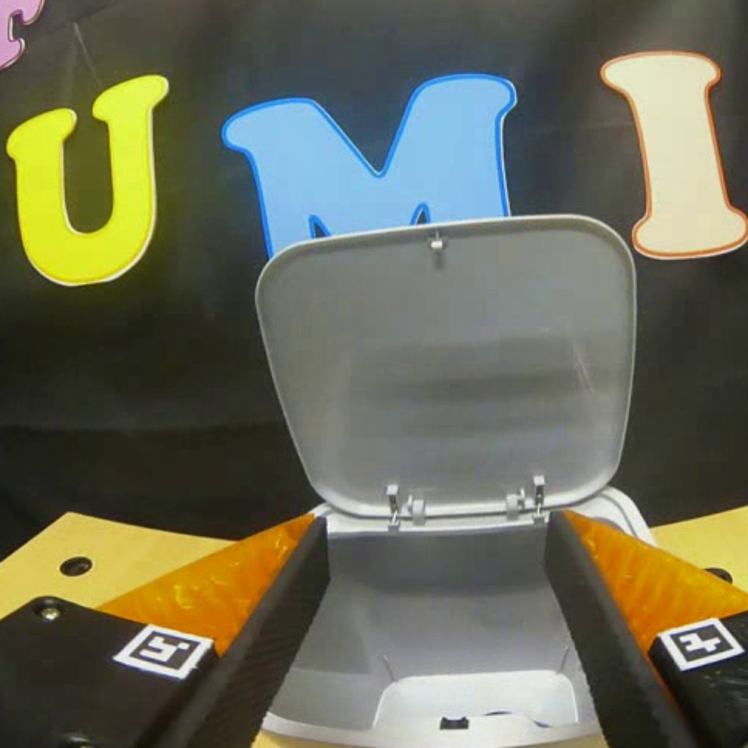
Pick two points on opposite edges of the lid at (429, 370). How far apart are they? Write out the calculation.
Real size ≈ 19.4 cm
Edges: (275, 383), (633, 354)
Size in the image = √((633 - 275)² + (383 - 354)²) = 359 px
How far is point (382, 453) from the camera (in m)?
0.271
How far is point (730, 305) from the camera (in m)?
0.534
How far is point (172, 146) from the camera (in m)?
0.496
